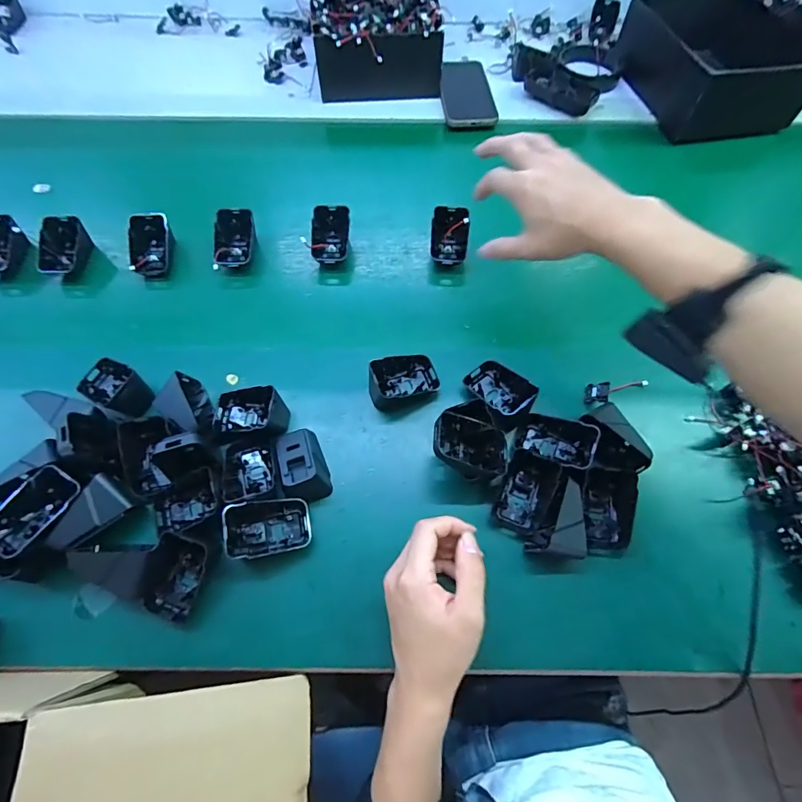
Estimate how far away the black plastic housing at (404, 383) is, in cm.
43.5
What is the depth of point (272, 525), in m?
0.360
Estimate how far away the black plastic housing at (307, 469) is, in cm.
39.9
